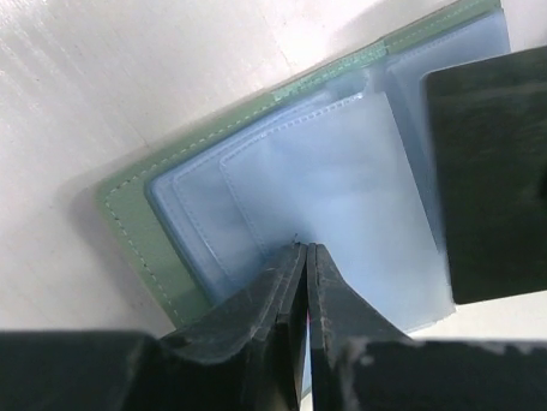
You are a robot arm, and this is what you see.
If you stretched a string from pixel (174, 262) straight to pixel (40, 301), how long would it be? (in centimetres) Answer in JSON. -> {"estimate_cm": 3.4}
If you stretched a string from pixel (376, 78) straight to pixel (286, 108), how long would it be? (in centimetres) Answer in JSON. -> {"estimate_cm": 3.3}
If you stretched a string from pixel (94, 17) straight to pixel (443, 13), how long would it be? (in centimetres) Answer in JSON. -> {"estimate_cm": 11.4}
Does pixel (174, 262) lie beyond 5.7 cm of the camera? Answer in JSON. -> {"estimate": true}
Which would the camera see as farther away: pixel (286, 108) or pixel (430, 216)? Answer in JSON. -> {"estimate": "pixel (430, 216)"}
How far is pixel (443, 13) from me, looking through this camera? (in centimetres) Answer in JSON. -> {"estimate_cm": 15.8}
Need to know the nearer one: pixel (376, 78) or pixel (94, 17). Answer in JSON. -> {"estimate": "pixel (94, 17)"}
Please verify whether the lens is less than 7 cm from pixel (40, 301). Answer in JSON. -> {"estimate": false}
